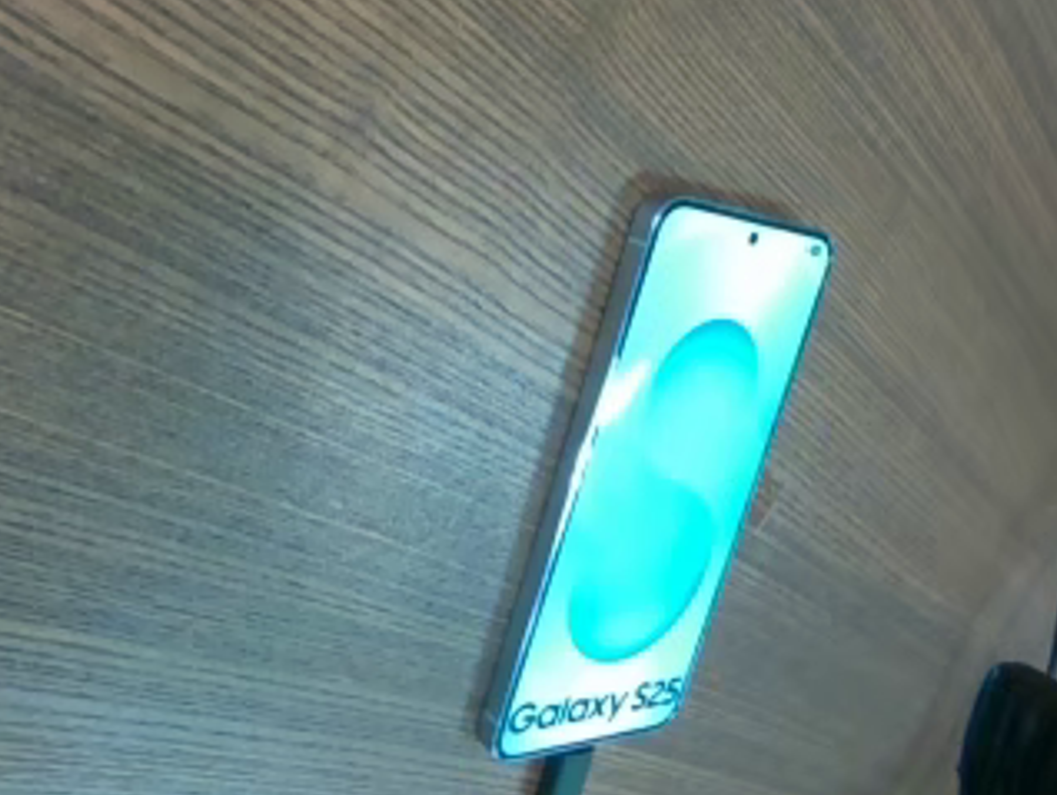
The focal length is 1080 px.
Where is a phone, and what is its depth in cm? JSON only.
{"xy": [719, 281], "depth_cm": 25.7}
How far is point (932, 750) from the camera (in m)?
0.463
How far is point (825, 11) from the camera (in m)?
0.262
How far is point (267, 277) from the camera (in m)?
0.192
